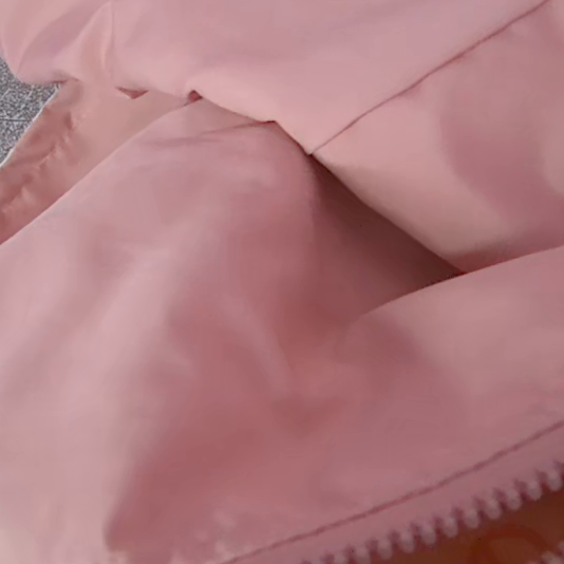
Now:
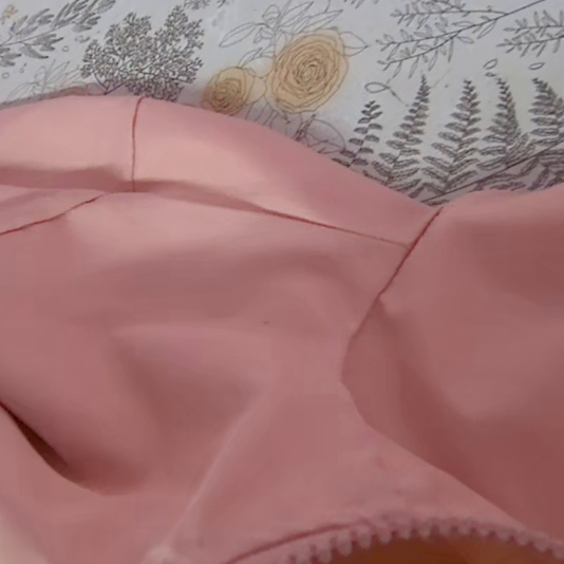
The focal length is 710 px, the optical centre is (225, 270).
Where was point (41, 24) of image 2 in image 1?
out of view
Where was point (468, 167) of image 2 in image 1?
out of view
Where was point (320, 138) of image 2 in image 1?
out of view
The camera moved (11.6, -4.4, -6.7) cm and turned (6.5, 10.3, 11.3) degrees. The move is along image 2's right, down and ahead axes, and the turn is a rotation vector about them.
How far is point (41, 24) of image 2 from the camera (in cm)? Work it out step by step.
Same point in image 1: out of view, so can't triangulate
Depth by eye ≈ 43.8 cm
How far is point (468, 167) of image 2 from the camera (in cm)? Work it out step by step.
Same point in image 1: out of view, so can't triangulate
Depth by eye ≈ 26.8 cm
